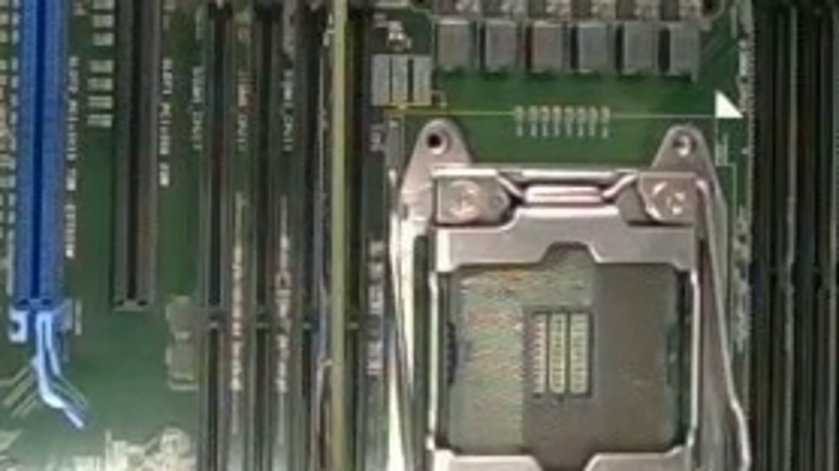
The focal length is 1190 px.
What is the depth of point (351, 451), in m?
0.26
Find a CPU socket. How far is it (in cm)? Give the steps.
Location: (565, 378)
Edges: (393, 350), (728, 350)
Apparent size = 728 − 393 = 335 px
Actual size ≈ 7.6 cm
Depth = focal length × actual size ÷ apparent size = 1190 × 7.6 ÷ 335 = 27.0 cm
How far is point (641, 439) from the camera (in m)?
0.27
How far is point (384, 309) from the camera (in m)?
0.26
